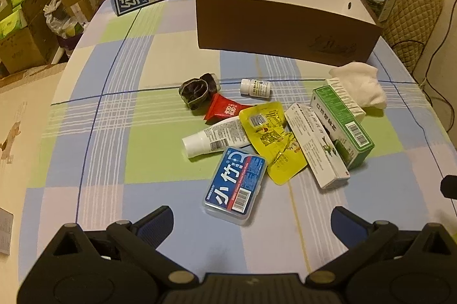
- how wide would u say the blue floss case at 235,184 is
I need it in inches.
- 2.1 in
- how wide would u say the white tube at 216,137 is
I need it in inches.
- 1.4 in
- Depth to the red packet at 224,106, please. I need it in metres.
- 0.343 m
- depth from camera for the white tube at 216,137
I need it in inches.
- 12.3 in
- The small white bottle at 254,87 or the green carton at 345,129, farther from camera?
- the small white bottle
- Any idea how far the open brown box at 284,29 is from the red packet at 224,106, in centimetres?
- 18.7 cm
